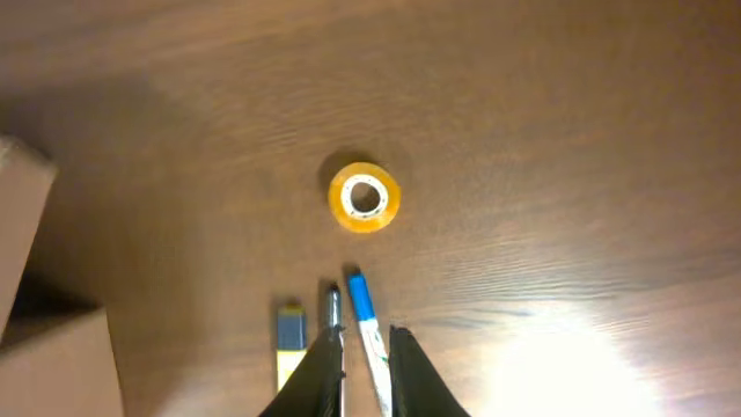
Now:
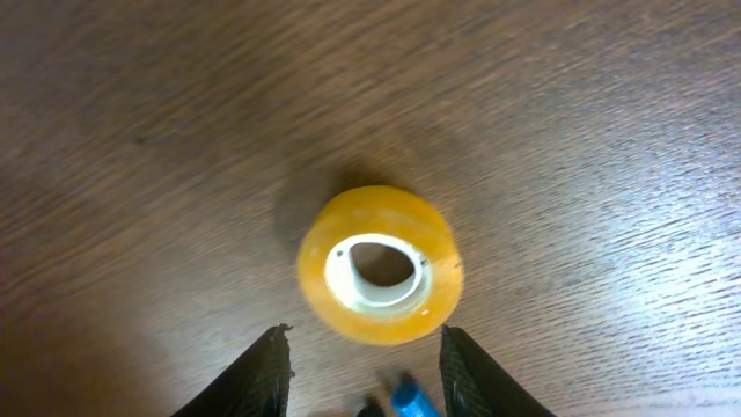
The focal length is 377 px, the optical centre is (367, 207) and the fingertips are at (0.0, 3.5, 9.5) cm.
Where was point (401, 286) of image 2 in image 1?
[371, 210]
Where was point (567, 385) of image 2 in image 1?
[436, 289]
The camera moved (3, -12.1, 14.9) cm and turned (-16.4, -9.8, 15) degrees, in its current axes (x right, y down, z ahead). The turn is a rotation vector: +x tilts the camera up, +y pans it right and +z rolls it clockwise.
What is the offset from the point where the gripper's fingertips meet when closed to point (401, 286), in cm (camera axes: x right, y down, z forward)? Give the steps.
Match in image 1: (371, 210)
Lens distortion: small
Corrected for the turn = (371, 210) rotated by (16.4, 9.8, -15) degrees = (423, 89)
Shift in y = 89 − 286 = -197 px
Pixels from centre = 89 − 207 = -118 px
Depth = (focal length × move down − pixels from centre × move ahead) ÷ shift = (377 × (-12.1) − (-118) × 14.9) ÷ (-197) = (-4561.7 − (-1758.2)) ÷ (-197) = -2803.5 ÷ (-197) = 14.2 cm
Right of the camera = (x − centre x) × depth ÷ focal length = (401 − 367) × 14.2 ÷ 377 = 1.3 cm
Down from the camera = (y − centre y) × depth ÷ focal length = (286 − 207) × 14.2 ÷ 377 = 3.0 cm
From the fingertips = (right, down, depth) − fingertips = (1.3, 3.0, 14.2) − (0.0, 3.5, 9.5) = (1.3, -0.5, 4.7) cm
Between the fingers? no
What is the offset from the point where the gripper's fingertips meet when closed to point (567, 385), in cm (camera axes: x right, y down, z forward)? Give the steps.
Match in image 1: (436, 289)
Lens distortion: small
Corrected for the turn = (436, 289) rotated by (16.4, 9.8, -15) degrees = (509, 152)
Shift in y = 152 − 385 = -233 px
Pixels from centre = 152 − 207 = -55 px
Depth = (focal length × move down − pixels from centre × move ahead) ÷ shift = (377 × (-12.1) − (-55) × 14.9) ÷ (-233) = (-4561.7 − (-819.5)) ÷ (-233) = -3742.2 ÷ (-233) = 16.1 cm
Right of the camera ≈ 8.7 cm
Down from the camera ≈ 7.7 cm
From the fingertips = (right, down, depth) − fingertips = (8.7, 7.7, 16.1) − (0.0, 3.5, 9.5) = (8.7, 4.2, 6.6) cm
Between the fingers? no
